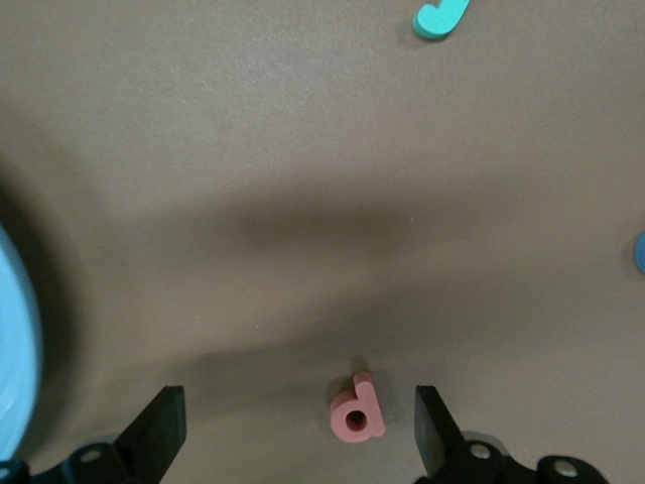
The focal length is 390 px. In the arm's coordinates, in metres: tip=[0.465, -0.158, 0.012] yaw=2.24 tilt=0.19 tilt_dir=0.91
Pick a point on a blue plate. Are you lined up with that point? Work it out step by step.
Blue plate: pixel (21, 347)
Spot straight below the gripper: (301, 366)
Offset right in the image: about -0.106 m
Offset up in the image: about 0.029 m
Image right, in the arm's axes = (cos(yaw), sin(yaw)) = (cos(2.24), sin(2.24)) = (-0.620, 0.784)
Image up, in the arm's axes = (-sin(yaw), cos(yaw)) = (-0.784, -0.620)
Move = offset right * image right + offset up * image up = -0.106 * (-0.620, 0.784) + 0.029 * (-0.784, -0.620) = (0.043, -0.101) m
New position = tip + move = (0.465, -0.158) + (0.043, -0.101) = (0.508, -0.259) m
Length of the move = sqrt(0.043^2 + (-0.101)^2) = 0.110 m
Lined up (within 0.02 m)? 0.110 >= 0.02, so no
